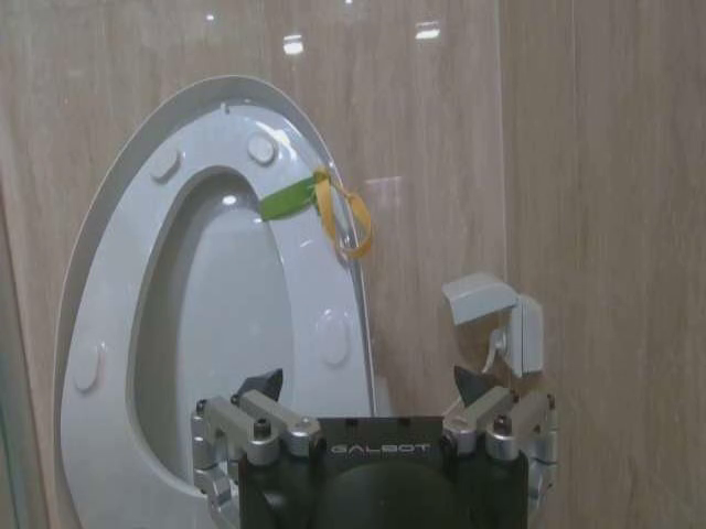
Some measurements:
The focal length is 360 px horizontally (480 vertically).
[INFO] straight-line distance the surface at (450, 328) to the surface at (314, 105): 0.420 m.
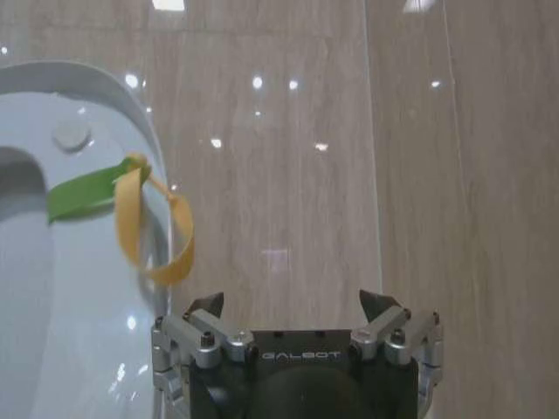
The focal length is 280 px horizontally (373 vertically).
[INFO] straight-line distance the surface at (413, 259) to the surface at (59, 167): 0.481 m.
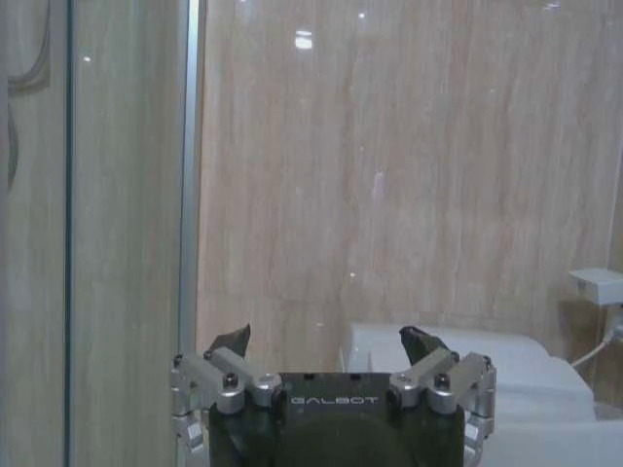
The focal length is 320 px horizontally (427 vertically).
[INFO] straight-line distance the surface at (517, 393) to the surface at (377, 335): 0.243 m.
